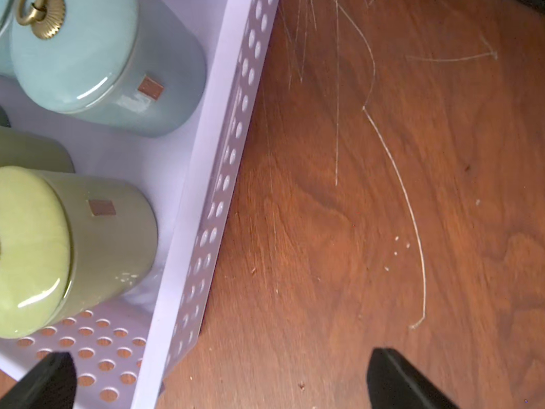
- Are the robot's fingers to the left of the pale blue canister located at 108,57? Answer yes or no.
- No.
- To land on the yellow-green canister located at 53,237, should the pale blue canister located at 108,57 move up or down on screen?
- Down.
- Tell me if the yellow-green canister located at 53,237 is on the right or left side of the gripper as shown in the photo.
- Left.
